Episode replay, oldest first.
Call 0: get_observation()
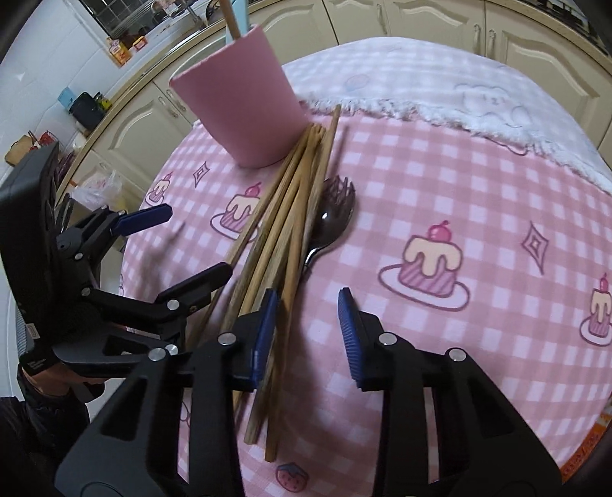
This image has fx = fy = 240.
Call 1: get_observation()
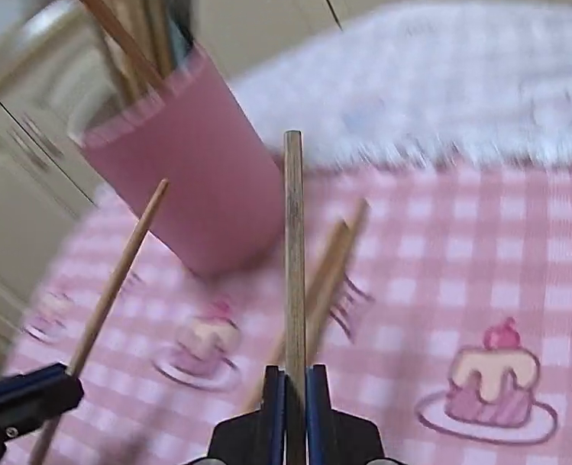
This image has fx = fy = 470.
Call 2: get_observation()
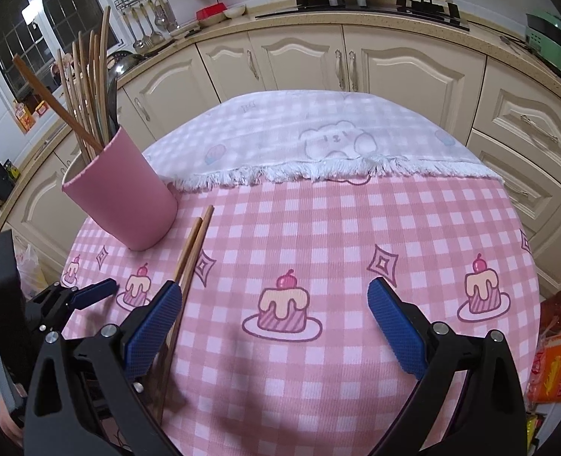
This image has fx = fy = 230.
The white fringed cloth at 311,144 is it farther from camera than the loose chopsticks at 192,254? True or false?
true
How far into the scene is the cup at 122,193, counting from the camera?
about 16.6 cm
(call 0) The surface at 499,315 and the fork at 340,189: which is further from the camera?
the fork at 340,189
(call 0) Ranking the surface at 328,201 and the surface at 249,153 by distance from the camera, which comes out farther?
the surface at 249,153
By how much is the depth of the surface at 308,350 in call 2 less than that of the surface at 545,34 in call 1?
14.3 cm
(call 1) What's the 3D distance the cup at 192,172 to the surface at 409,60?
about 19.8 cm
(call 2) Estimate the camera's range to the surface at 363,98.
about 27.0 cm
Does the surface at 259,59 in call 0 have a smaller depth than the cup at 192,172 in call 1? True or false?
true
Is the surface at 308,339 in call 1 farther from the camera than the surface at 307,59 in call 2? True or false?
false
